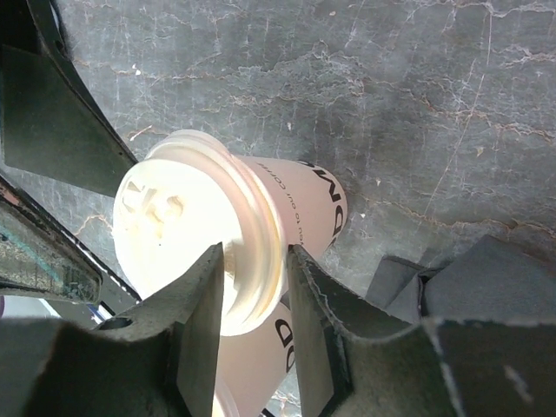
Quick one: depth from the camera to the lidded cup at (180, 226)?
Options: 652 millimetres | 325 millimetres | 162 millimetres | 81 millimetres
162 millimetres
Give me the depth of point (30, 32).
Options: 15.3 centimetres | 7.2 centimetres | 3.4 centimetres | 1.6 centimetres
15.3 centimetres
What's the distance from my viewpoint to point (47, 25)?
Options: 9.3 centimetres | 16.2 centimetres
16.2 centimetres
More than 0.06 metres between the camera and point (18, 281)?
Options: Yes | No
Yes
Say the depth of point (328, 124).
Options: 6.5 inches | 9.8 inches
9.8 inches
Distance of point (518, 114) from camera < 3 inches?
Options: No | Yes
No
